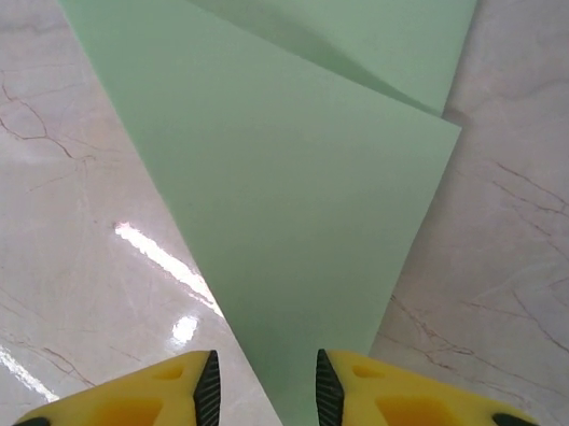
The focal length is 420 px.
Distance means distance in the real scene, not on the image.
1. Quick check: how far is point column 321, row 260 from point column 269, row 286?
It's about 1.6 cm.
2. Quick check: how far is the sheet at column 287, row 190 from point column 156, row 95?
It's about 4.8 cm.
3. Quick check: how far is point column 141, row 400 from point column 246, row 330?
It's about 5.4 cm.
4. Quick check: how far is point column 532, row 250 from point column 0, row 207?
It's about 16.1 cm.
